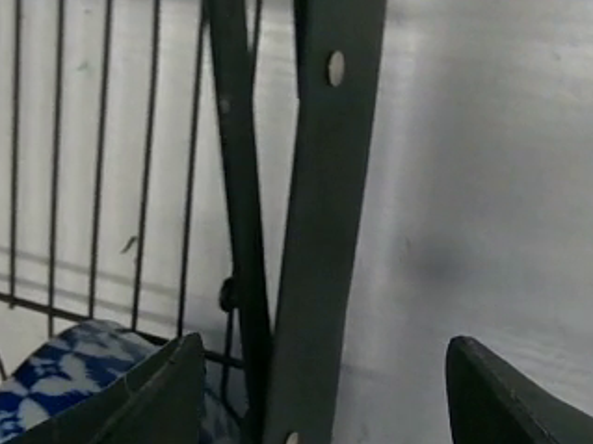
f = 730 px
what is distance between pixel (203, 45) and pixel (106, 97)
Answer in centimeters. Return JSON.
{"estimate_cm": 4.3}
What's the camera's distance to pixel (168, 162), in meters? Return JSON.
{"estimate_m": 0.257}
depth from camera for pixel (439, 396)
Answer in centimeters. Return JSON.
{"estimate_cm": 22.5}
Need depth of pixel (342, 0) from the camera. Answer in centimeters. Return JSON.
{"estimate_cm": 17.0}
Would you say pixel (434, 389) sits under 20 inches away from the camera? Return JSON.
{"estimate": true}
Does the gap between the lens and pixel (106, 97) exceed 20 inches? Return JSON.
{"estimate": false}
